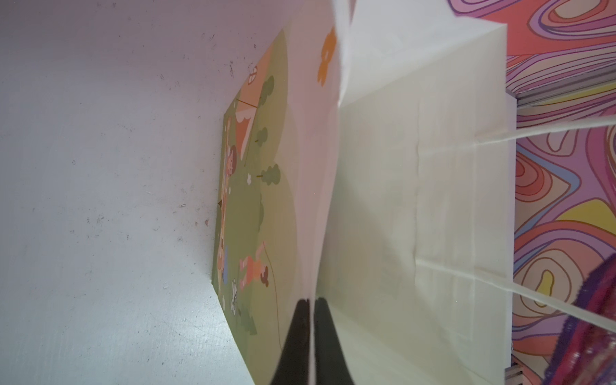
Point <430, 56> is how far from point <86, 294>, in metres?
About 0.376 m, straight-line.
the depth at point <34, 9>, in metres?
The depth is 0.230 m.
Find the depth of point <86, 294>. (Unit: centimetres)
24.9 cm, roughly.
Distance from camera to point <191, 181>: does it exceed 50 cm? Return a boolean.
false
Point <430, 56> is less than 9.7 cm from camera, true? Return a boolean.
false
